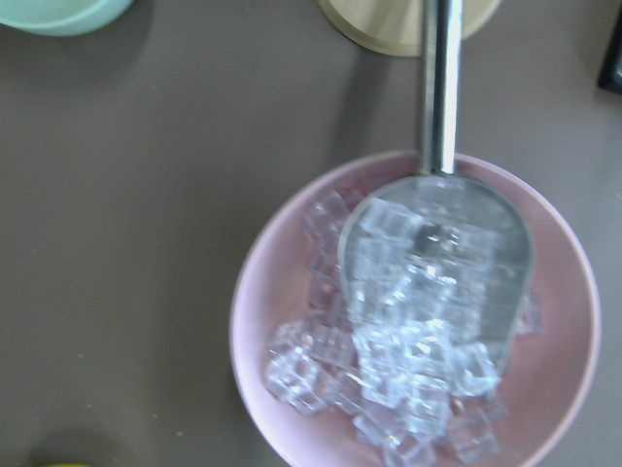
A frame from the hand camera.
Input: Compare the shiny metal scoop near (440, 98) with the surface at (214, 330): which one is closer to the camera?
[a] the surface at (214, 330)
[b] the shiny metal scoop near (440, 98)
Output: [b]
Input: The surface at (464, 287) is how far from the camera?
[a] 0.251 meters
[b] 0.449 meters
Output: [a]
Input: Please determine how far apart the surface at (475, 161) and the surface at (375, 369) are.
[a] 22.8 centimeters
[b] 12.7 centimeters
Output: [b]
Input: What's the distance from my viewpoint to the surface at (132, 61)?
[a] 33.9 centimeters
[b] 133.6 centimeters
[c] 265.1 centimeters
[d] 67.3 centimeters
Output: [a]
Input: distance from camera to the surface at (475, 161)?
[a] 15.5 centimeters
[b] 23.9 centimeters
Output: [b]
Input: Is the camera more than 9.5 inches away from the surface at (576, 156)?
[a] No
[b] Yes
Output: [b]
